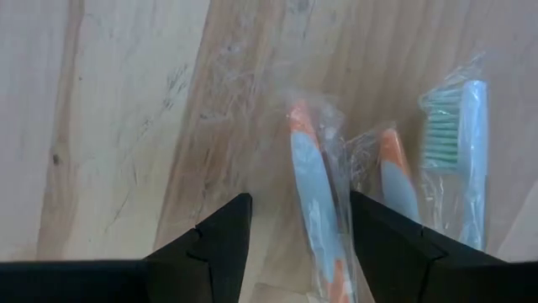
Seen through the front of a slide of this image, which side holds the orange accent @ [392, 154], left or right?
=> Right
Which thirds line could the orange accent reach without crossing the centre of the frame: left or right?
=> Right
